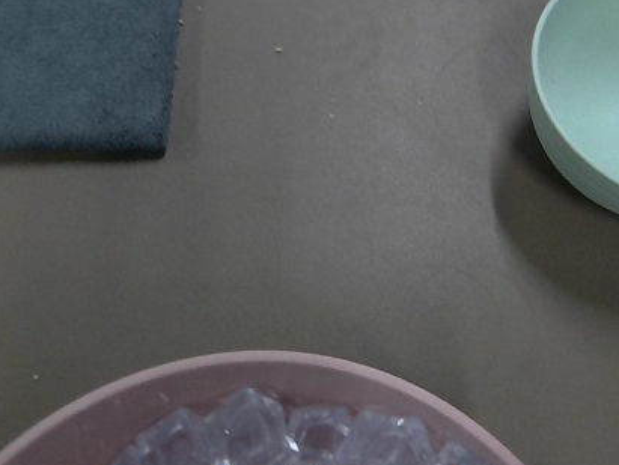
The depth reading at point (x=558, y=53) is 32.4 cm.
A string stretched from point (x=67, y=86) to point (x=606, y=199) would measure 25.8 cm.
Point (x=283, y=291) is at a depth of 31.6 cm.
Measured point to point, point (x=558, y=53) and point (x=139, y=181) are 20.9 cm apart.
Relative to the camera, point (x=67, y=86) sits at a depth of 35.0 cm.
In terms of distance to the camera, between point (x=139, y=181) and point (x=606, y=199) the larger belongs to point (x=139, y=181).
